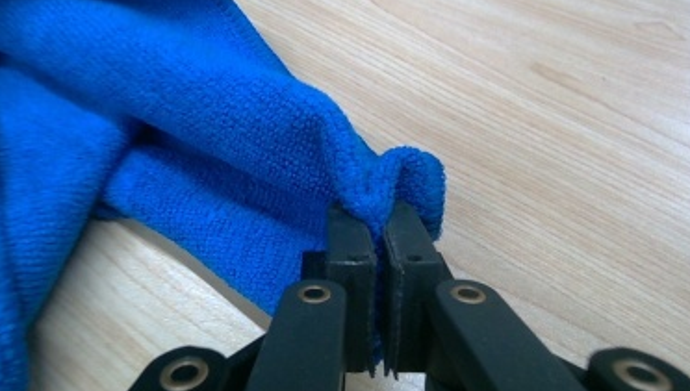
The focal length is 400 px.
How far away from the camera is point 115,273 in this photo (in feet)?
0.43

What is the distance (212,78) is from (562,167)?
0.13 metres

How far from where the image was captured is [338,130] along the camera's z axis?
9.5cm

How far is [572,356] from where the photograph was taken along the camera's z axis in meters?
0.12

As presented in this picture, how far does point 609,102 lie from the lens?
6.68 inches

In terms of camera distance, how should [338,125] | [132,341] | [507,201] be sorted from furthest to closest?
[507,201], [132,341], [338,125]

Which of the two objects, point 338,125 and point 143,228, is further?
point 143,228

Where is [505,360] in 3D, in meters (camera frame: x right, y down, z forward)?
(0.021, 0.022, 0.053)

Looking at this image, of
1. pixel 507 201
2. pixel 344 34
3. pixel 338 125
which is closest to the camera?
pixel 338 125

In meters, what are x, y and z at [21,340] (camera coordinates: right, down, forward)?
(-0.075, 0.033, 0.089)

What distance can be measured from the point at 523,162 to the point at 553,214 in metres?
0.02

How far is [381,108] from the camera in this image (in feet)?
0.54

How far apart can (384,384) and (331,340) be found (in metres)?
0.07

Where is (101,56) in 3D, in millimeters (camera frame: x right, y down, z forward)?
(-72, -41, 116)

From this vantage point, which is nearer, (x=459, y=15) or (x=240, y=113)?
(x=240, y=113)

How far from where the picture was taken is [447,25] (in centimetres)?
19.4

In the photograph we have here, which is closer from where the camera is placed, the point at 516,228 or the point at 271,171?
the point at 271,171

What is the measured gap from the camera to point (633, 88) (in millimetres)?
175

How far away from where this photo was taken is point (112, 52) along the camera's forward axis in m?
0.12

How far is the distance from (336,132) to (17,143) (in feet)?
0.35

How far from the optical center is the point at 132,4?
0.520ft

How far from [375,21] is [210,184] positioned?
121mm

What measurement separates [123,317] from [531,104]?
171 mm
